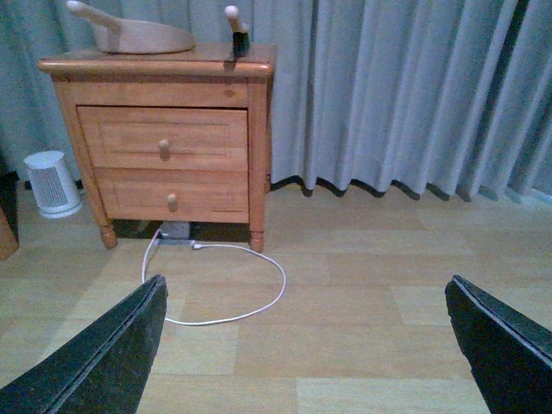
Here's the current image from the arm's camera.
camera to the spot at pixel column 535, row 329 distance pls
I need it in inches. 3.0
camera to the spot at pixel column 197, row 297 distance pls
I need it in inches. 32.8
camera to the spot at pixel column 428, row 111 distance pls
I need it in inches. 41.6
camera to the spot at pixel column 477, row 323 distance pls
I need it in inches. 3.4
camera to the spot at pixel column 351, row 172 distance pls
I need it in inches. 46.4
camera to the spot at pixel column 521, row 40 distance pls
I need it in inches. 37.1
